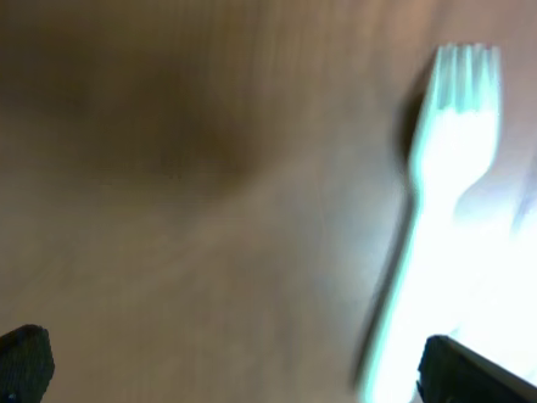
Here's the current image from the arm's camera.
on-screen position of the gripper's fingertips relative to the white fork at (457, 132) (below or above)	Below.
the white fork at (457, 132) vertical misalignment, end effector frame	Up: 41 mm.
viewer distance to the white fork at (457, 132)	139 mm.
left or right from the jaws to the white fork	Right.
